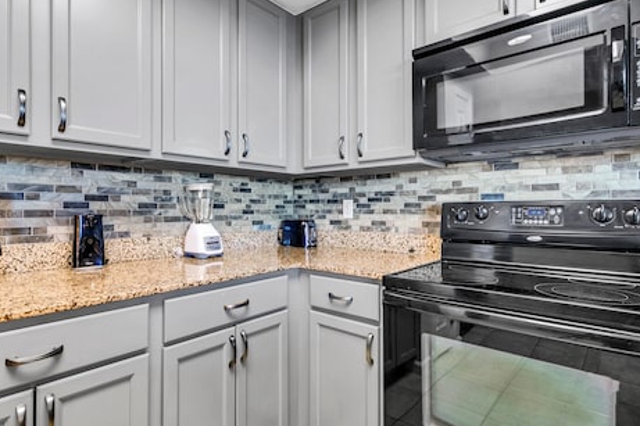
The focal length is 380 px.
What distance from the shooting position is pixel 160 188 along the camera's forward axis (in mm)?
1895

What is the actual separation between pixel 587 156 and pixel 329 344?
1334 mm

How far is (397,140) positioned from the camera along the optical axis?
6.15 ft

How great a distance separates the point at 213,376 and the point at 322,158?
1253 millimetres

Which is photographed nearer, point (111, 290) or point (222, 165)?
point (111, 290)

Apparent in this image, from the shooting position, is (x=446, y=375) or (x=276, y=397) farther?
(x=276, y=397)

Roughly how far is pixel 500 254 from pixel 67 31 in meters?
1.94

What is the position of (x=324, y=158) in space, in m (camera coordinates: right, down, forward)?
(0.01, -0.31, 2.15)

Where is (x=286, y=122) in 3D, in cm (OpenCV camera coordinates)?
(-20, -53, 221)

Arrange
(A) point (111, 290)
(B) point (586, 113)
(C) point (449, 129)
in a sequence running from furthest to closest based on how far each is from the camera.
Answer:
1. (C) point (449, 129)
2. (B) point (586, 113)
3. (A) point (111, 290)

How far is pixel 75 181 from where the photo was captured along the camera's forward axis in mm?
1577

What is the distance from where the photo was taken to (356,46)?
2.01 m

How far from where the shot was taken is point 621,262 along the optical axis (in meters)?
1.49

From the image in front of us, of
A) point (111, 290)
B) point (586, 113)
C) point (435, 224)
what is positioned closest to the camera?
point (111, 290)

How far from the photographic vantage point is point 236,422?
151cm

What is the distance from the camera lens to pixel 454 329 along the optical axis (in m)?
1.29

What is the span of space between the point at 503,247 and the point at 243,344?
3.86ft

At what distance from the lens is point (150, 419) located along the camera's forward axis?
123 cm

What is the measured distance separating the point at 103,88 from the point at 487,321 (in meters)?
1.58

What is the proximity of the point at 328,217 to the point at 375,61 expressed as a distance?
3.29 feet

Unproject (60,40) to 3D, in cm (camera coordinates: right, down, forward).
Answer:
(-93, -62, 127)

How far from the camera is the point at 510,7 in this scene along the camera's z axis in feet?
5.02

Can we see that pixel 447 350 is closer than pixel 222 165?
Yes
